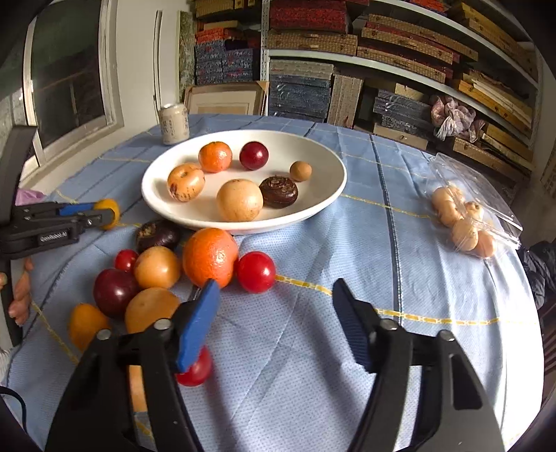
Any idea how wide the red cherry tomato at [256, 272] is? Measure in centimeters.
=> 3.0 cm
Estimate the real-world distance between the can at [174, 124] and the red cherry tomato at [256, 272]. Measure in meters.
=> 0.394 m
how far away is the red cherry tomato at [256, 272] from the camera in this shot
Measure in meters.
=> 0.148 m
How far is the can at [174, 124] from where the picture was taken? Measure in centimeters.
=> 37.7 cm
